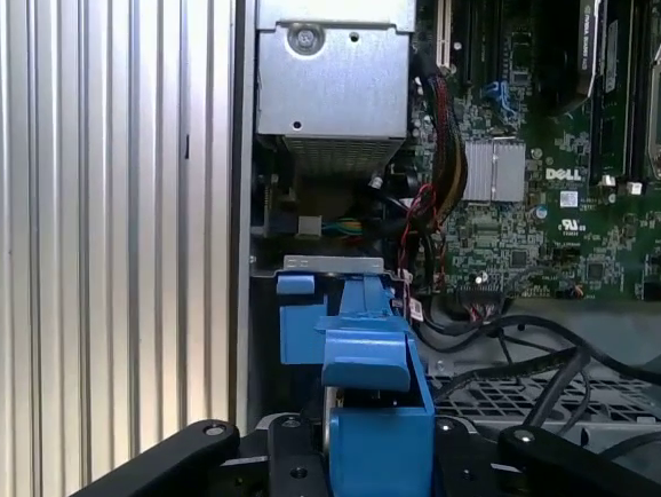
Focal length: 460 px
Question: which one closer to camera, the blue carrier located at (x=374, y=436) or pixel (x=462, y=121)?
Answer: blue carrier located at (x=374, y=436)

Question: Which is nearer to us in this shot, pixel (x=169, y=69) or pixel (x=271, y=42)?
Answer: pixel (x=271, y=42)

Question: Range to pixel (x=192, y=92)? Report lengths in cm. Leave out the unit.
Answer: 35

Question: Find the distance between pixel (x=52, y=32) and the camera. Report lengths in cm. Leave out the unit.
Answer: 35

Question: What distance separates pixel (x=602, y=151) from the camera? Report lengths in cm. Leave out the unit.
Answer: 33

